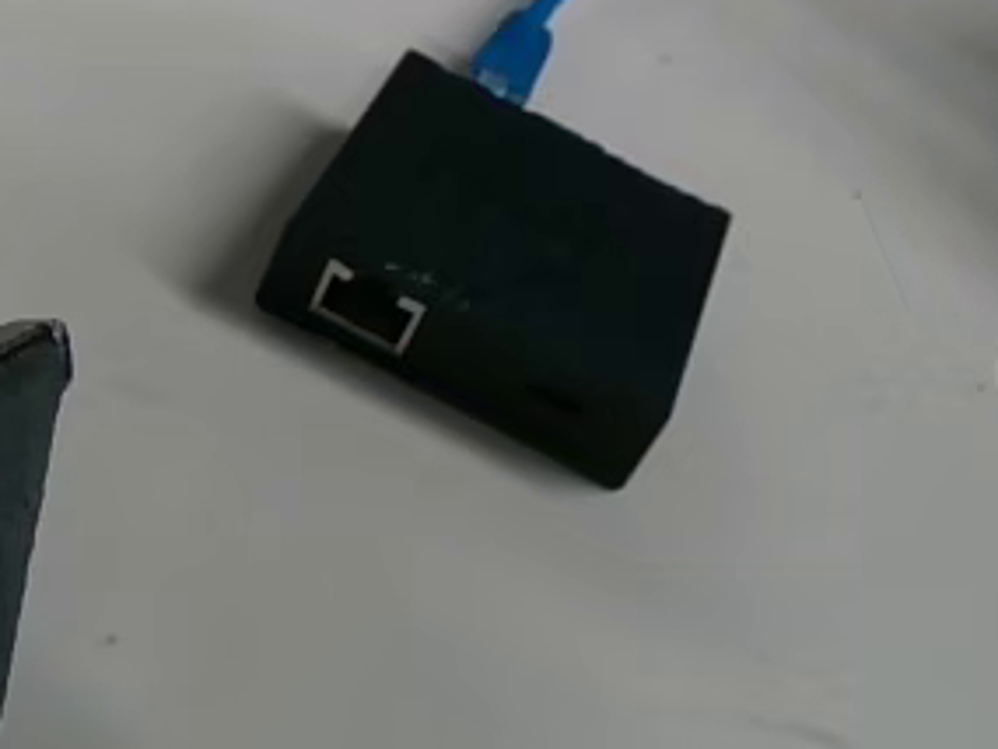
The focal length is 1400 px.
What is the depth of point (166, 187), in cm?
19.3
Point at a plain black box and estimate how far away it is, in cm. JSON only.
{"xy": [470, 246], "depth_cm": 18.2}
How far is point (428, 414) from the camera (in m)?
0.18
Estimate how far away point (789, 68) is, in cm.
25.7
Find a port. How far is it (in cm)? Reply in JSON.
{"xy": [355, 306], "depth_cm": 17.8}
